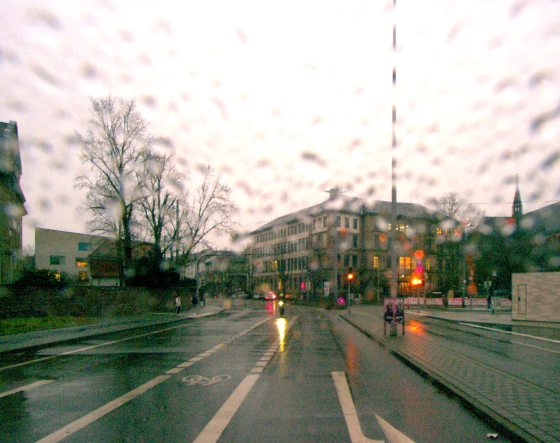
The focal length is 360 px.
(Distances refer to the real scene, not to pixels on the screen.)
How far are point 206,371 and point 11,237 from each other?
4986cm

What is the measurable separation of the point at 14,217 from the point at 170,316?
113ft

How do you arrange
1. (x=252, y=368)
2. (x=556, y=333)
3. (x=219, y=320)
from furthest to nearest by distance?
1. (x=219, y=320)
2. (x=556, y=333)
3. (x=252, y=368)

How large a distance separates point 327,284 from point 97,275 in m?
40.0

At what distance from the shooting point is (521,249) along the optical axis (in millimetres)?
66373

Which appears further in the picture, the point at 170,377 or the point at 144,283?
the point at 144,283

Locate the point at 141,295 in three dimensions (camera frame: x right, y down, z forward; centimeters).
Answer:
(-1189, 651, 3204)

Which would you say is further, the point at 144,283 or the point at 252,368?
the point at 144,283

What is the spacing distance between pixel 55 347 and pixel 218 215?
25.6 meters

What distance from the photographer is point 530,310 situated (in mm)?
18788

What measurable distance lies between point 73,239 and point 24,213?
17.3 m

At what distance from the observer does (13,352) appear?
11.2m

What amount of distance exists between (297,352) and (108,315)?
2277 centimetres

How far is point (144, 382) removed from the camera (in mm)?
7065

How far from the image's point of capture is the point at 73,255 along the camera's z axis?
272ft

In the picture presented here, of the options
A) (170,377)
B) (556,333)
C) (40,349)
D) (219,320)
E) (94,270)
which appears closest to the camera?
(170,377)

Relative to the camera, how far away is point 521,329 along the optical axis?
1893 centimetres

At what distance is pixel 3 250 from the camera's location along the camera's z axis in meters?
43.8

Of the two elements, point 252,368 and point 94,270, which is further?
point 94,270

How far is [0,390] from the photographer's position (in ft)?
22.6

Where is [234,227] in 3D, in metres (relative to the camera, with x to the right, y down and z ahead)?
(-4.54, 0.80, 39.01)

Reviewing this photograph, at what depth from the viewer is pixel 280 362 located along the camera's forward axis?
28.4 feet

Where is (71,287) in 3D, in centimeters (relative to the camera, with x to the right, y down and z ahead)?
(-1488, 488, 2713)
